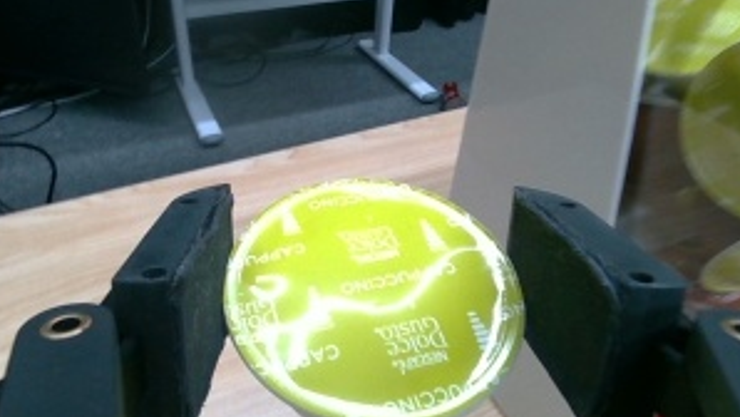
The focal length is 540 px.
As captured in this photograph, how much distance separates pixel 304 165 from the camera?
462mm

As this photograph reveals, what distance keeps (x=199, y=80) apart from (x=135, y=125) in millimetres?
346

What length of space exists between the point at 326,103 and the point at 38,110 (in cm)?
93.2

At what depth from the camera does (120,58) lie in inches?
57.36

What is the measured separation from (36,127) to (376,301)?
5.914 feet

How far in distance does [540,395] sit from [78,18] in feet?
5.09

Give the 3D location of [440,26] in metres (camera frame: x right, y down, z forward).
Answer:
(0.307, -0.808, 2.406)

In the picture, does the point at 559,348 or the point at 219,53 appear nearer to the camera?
the point at 559,348

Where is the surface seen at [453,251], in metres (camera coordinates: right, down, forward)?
(0.014, 0.007, 0.094)

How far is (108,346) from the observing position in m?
0.06

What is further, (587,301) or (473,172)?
(473,172)

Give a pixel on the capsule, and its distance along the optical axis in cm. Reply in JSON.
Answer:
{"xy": [371, 306], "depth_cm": 8.7}

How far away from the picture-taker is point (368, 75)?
1986mm

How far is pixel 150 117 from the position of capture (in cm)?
164.5

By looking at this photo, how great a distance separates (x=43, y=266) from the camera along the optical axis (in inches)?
13.77

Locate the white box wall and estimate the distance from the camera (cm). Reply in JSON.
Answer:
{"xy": [550, 132], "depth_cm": 21.8}

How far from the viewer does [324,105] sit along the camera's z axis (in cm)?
180.0

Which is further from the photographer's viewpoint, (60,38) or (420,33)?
(420,33)

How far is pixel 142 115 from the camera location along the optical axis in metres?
1.66
